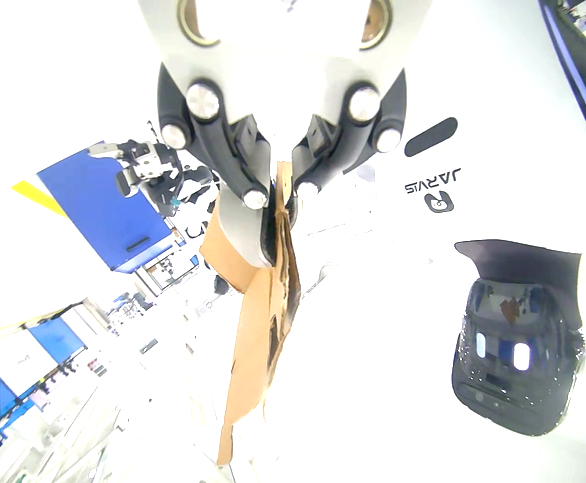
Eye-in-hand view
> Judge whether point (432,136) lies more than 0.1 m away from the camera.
yes
